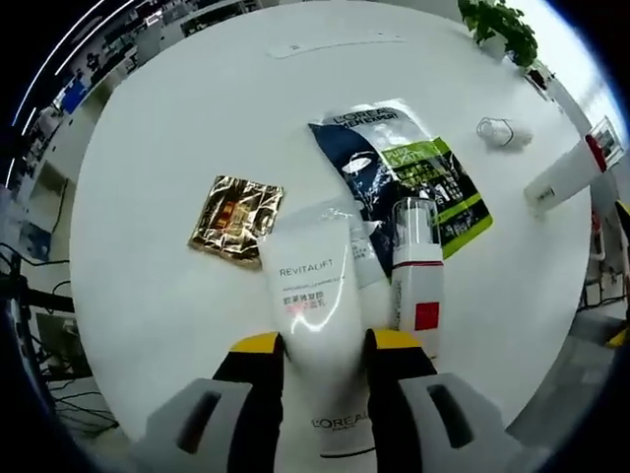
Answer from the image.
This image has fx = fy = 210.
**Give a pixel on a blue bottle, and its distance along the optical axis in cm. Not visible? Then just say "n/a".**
n/a

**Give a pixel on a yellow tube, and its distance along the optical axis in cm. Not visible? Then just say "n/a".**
n/a

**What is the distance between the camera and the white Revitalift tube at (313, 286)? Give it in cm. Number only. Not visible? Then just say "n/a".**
11.8

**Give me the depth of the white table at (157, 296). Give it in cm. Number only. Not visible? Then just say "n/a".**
13.1

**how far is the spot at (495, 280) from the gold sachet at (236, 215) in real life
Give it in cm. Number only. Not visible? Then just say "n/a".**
22.2

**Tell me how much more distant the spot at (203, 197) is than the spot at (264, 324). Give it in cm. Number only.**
2.7

